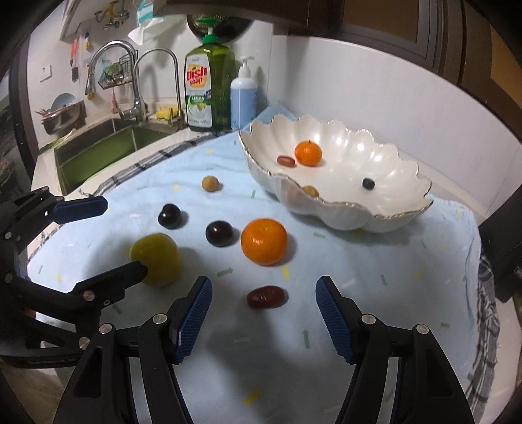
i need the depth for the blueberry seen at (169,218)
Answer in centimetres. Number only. 21
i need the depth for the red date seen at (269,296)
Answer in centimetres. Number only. 16
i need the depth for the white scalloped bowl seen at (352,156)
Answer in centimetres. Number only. 34
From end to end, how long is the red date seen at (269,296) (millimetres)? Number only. 34
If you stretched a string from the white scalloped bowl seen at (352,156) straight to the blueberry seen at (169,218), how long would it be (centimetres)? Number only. 33
